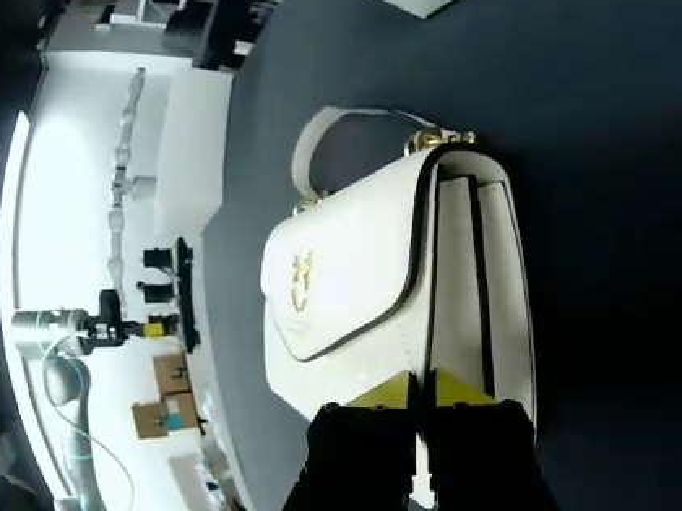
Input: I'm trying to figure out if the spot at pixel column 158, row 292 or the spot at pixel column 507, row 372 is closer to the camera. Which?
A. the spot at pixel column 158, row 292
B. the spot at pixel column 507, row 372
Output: B
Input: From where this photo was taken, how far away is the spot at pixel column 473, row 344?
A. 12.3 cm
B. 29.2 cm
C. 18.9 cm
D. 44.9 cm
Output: A
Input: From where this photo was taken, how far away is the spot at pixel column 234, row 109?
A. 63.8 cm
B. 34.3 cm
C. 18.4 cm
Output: A
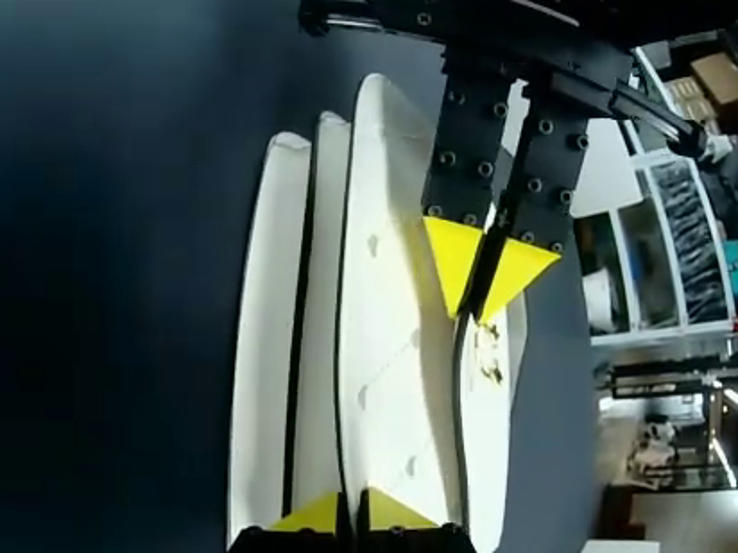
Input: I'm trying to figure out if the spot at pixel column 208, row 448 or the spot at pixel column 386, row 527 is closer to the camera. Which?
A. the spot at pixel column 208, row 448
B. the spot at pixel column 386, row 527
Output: B
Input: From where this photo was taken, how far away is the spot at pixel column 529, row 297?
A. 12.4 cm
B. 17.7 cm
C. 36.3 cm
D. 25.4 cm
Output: C
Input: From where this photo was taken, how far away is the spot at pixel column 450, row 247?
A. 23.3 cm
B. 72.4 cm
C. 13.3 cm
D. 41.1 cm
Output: C
